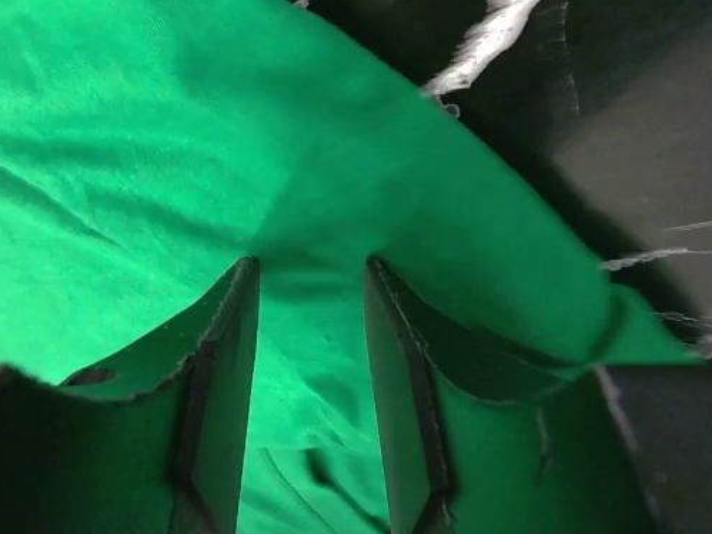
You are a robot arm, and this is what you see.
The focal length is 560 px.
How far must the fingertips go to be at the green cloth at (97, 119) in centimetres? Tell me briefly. Distance is 6.9 cm.
